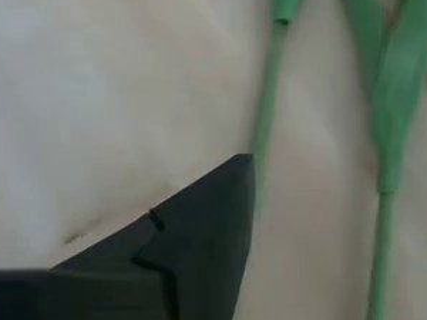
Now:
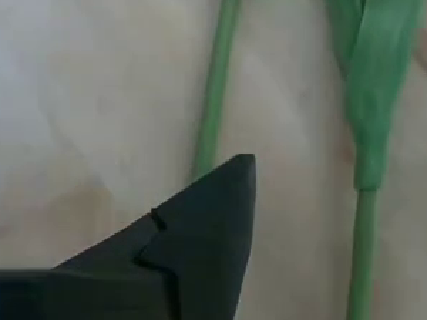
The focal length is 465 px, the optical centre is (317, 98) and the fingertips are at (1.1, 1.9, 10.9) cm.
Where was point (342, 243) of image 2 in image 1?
[365, 241]
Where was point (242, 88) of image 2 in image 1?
[285, 112]
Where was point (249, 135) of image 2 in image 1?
[290, 151]
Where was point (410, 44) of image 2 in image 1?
[426, 79]
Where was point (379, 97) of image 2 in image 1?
[398, 118]
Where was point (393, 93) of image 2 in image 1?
[409, 114]
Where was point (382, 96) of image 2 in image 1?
[400, 117]
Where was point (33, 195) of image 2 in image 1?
[123, 192]
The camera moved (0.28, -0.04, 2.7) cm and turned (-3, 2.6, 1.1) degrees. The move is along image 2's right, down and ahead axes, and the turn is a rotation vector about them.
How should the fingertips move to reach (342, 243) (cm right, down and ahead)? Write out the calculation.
In image 1: (365, 241)
Lens distortion: small
Without the rotation = (365, 241) rotated by (3, -2.6, -1.1) degrees = (346, 214)
Parallax in y = 214 − 243 = -29 px
Pixels from centre = 214 − 98 = 116 px
Depth = (focal length × move down − pixels from centre × move ahead) / parallax = (465 × (-0.04) − 116 × 2.7) / (-29) = (-18.6 − 313.2) / (-29) = -331.8 / (-29) = 11.4 cm
Right of the camera = (x − centre x) × depth / focal length = (342 − 317) × 11.4 / 465 = 0.6 cm
Down from the camera = (y − centre y) × depth / focal length = (243 − 98) × 11.4 / 465 = 3.6 cm
From the fingertips = (right, down, depth) − fingertips = (0.6, 3.6, 11.4) − (1.1, 1.9, 10.9) = (-0.5, 1.7, 0.5) cm
Between the fingers? maybe
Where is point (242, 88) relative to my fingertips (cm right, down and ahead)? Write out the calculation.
In image 1: (285, 112)
Lens distortion: small
Without the rotation = (285, 112) rotated by (3, -2.6, -1.1) degrees = (264, 88)
Parallax in x = 264 − 242 = 22 px
Pixels from centre = 264 − 317 = -53 px
Depth = (focal length × move right − pixels from centre × move ahead) / parallax = (465 × 0.28 − (-53) × 2.7) / 22 = (130.2 − (-143.1)) / 22 = 273.3 / 22 = 12.4 cm
Right of the camera = (x − centre x) × depth / focal length = (242 − 317) × 12.4 / 465 = -2.0 cm
Down from the camera = (y − centre y) × depth / focal length = (88 − 98) × 12.4 / 465 = -0.3 cm
From the fingertips = (right, down, depth) − fingertips = (-2.0, -0.3, 12.4) − (1.1, 1.9, 10.9) = (-3.1, -2.2, 1.5) cm
Between the fingers? no
